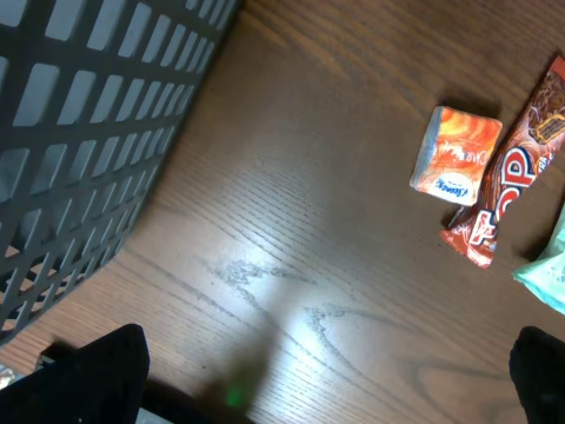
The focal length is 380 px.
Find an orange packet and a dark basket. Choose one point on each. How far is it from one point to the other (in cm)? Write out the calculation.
Orange packet: pixel (460, 136), depth ≈ 30.9 cm
Dark basket: pixel (77, 72), depth ≈ 16.5 cm
Difference across the image ≈ 21.7 cm
Depth difference = 30.9 - 16.5 = 14.4 cm
Distance = sqrt(difference across the image^2 + depth difference^2) = sqrt(21.7^2 + 14.4^2) = 26.0 cm
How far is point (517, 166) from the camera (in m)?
0.32
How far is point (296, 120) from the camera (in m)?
0.35
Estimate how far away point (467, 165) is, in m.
0.31
